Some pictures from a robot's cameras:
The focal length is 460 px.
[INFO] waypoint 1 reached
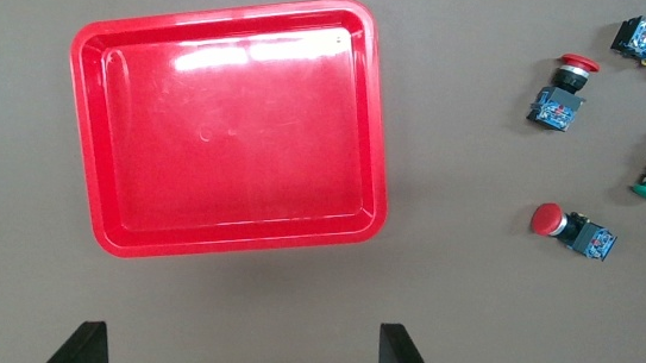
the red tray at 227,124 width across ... 332 millimetres.
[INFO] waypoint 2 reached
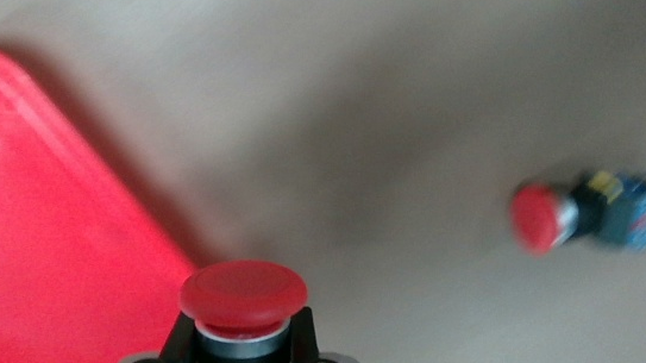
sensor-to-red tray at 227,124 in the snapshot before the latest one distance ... 530 millimetres.
